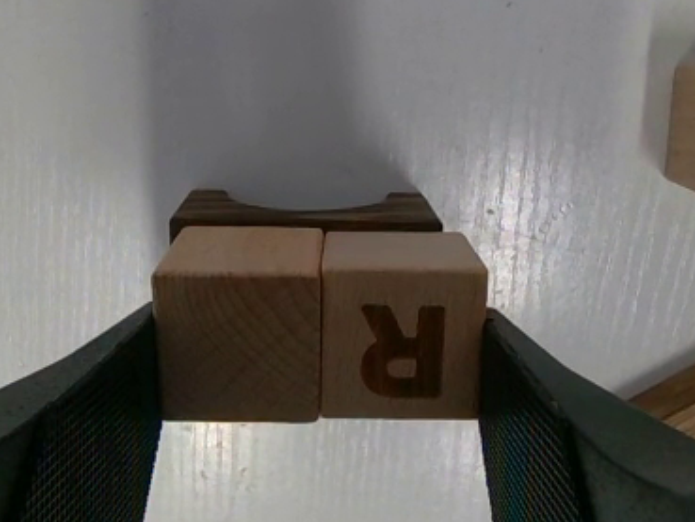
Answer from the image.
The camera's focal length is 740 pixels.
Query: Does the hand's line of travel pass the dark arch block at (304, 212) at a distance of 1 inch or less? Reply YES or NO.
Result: YES
